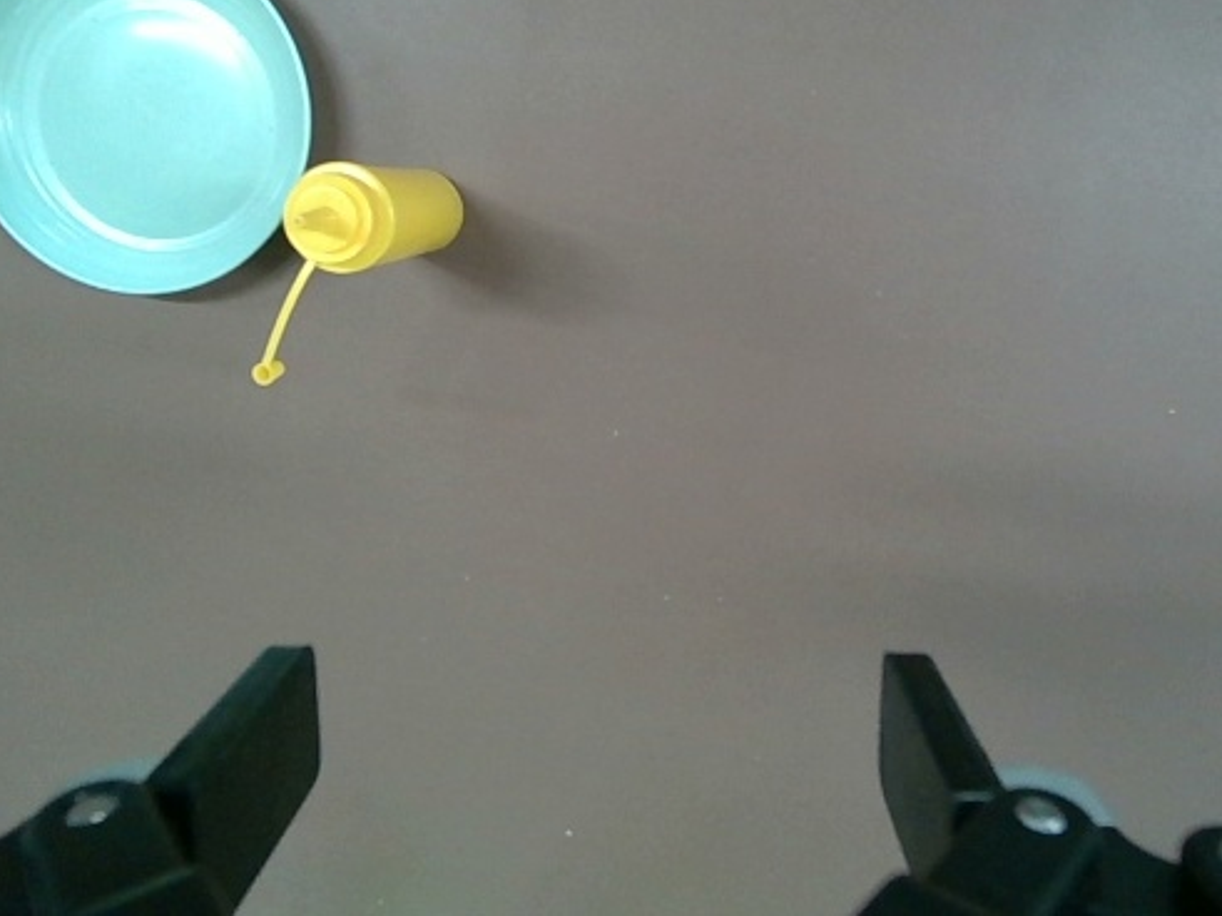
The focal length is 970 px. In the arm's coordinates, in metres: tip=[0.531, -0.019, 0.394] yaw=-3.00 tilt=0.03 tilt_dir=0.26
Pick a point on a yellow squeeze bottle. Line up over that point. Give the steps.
Yellow squeeze bottle: pixel (352, 217)
Spot straight below the gripper: (669, 344)
Error right in the image ≈ -0.129 m
Error up in the image ≈ 0.076 m
Image right, in the arm's axes = (cos(yaw), sin(yaw)) = (cos(-3.00), sin(-3.00)) = (-0.990, -0.141)
Image up, in the arm's axes = (-sin(yaw), cos(yaw)) = (0.141, -0.990)
Move = error right × image right + error up × image up = -0.129 × (-0.990, -0.141) + 0.076 × (0.141, -0.990) = (0.138, -0.057) m
New position = tip + move = (0.531, -0.019) + (0.138, -0.057) = (0.669, -0.076) m
Distance to move = √(0.138² + (-0.057)²) = 0.149 m
Lined up already (within 0.02 m)? 0.149 ≥ 0.02, so no
